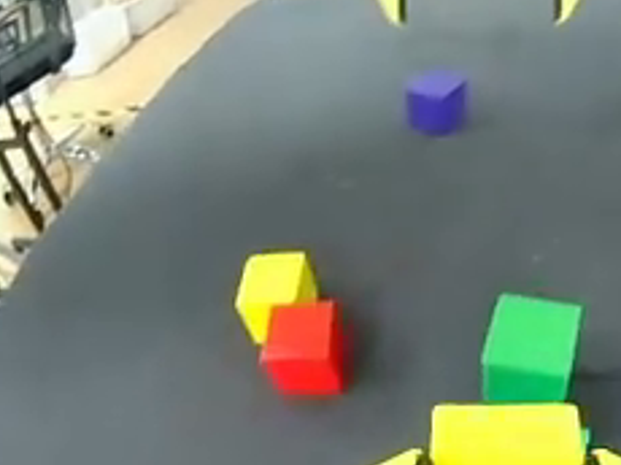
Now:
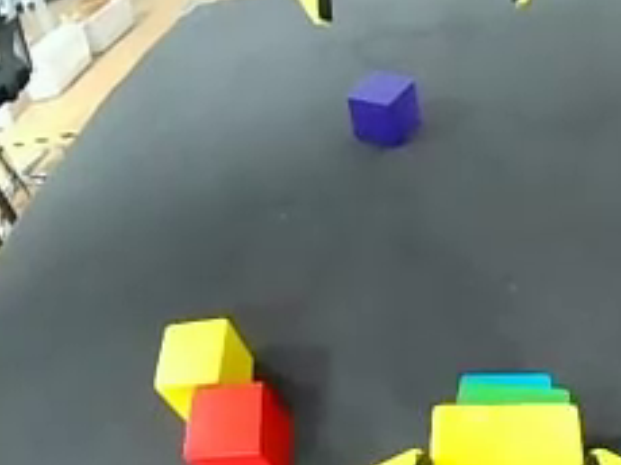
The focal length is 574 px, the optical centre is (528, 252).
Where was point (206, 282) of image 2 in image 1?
[275, 233]
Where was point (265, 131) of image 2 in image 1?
[329, 112]
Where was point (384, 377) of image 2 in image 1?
[431, 316]
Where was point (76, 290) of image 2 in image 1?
[148, 233]
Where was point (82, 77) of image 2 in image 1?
[120, 58]
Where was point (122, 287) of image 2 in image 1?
[195, 233]
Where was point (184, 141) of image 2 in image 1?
[253, 116]
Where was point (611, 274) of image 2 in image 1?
out of view
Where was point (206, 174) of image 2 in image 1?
[274, 145]
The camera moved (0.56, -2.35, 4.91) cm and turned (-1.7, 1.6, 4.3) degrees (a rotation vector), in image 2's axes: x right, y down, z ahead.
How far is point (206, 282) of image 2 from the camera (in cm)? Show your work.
Match in image 1: (275, 233)
Lens distortion: too large to triangulate
Depth by eye ≈ 25.2 cm
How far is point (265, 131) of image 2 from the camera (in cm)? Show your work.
Match in image 1: (329, 112)
Lens distortion: too large to triangulate
Depth by eye ≈ 33.9 cm
